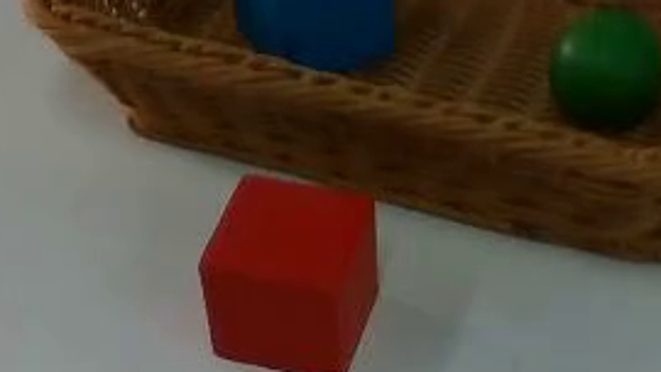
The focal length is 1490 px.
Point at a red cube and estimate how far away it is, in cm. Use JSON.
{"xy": [287, 270], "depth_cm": 48.9}
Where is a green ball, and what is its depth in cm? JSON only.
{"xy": [608, 62], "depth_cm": 55.7}
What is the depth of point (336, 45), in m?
0.599
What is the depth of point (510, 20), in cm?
63.5
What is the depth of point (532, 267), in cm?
55.6
